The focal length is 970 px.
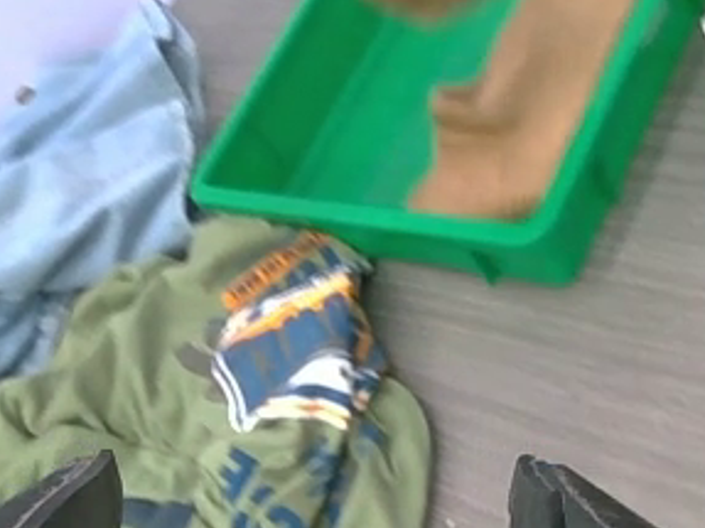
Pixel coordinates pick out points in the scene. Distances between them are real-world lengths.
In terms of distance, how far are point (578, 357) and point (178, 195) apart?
302mm

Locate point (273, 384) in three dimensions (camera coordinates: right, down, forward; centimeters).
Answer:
(-3.8, 5.9, 46.1)

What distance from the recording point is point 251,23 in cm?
77.1

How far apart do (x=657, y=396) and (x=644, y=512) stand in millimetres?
54

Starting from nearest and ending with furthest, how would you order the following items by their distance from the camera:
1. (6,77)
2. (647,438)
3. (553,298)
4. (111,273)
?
(647,438) < (553,298) < (111,273) < (6,77)

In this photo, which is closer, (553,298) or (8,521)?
(8,521)

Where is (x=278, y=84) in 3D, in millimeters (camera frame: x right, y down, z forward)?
(-46, -110, 612)

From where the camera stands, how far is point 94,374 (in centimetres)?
54.5

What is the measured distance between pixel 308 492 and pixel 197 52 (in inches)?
18.04

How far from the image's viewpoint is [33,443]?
20.80 inches

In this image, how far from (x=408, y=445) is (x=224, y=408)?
96 millimetres

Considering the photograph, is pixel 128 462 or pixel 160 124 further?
pixel 160 124

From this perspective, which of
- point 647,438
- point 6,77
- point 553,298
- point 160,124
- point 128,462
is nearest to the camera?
point 647,438

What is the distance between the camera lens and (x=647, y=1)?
0.47 meters

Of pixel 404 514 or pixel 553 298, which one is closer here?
pixel 404 514

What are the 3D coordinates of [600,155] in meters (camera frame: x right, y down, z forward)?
(0.116, -0.049, 0.460)

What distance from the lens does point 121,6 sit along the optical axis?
913 mm

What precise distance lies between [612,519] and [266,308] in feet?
1.29

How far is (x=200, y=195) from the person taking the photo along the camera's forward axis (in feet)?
1.86

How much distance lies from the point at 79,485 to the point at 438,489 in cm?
33.8

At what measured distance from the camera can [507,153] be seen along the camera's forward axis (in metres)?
0.52

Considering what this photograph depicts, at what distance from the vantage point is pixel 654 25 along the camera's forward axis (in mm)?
470

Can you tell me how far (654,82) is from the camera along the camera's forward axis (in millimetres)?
500
